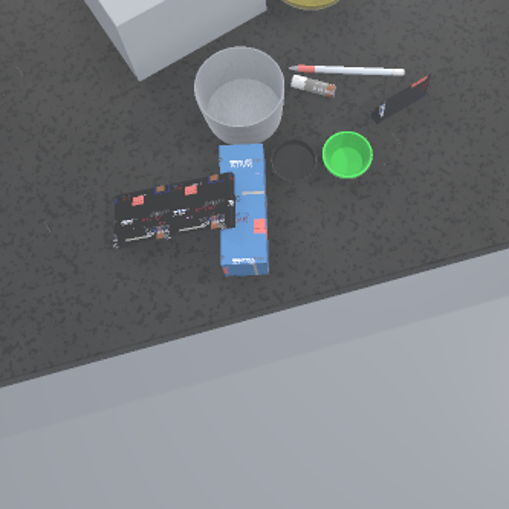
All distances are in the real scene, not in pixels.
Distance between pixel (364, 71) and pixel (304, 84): 7.2 cm
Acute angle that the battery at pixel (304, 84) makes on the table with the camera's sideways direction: 18°
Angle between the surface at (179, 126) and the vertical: 90°
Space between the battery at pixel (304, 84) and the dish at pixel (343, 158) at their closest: 5.3 cm
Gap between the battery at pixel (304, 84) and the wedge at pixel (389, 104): 4.6 cm
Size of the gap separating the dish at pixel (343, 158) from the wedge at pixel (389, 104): 3.2 cm
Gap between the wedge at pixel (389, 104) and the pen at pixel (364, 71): 2.0 cm
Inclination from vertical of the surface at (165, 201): 68°
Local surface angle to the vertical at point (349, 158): 89°
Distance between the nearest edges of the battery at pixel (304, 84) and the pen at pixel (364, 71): 0.8 cm
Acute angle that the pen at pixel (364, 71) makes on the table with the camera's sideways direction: 3°
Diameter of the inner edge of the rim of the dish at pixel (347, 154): 5.0 cm
